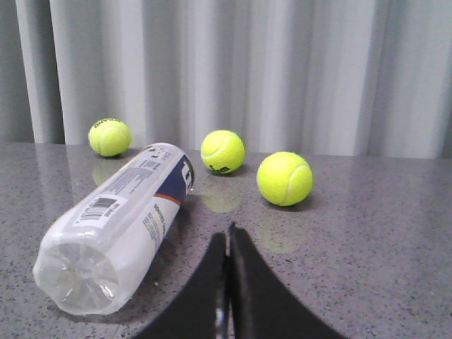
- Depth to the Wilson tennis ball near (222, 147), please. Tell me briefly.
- About 51.0 cm from the camera.
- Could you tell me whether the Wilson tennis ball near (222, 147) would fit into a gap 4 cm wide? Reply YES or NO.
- NO.
